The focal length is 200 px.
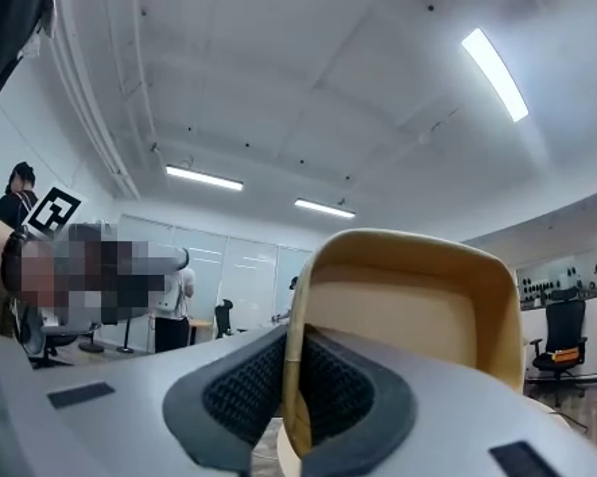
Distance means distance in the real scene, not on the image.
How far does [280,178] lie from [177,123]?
2265 millimetres

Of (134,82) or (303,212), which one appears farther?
(303,212)

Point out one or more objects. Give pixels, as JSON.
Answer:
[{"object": "tan chair", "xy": [418, 306]}]

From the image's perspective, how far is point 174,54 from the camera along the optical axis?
1.806 metres

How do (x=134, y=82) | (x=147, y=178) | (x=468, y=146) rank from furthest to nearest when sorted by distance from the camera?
(x=147, y=178) > (x=468, y=146) > (x=134, y=82)

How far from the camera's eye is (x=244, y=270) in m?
4.134

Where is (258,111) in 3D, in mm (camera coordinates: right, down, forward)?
(-621, -1954, 2791)

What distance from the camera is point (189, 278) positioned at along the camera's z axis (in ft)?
8.116

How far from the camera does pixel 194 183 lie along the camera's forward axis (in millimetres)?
4119

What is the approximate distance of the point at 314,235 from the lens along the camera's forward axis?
495.5 centimetres

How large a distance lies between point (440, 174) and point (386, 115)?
1.662 m

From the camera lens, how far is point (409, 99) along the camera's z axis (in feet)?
7.538

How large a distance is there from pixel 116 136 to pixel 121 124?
29.0cm

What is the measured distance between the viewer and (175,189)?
3.921 meters

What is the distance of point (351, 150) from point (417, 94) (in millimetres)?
1452

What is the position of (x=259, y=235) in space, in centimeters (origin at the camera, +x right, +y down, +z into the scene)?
(-85.7, -7.2, 443.5)

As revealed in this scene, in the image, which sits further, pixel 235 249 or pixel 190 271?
pixel 235 249

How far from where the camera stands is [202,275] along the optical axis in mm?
3785
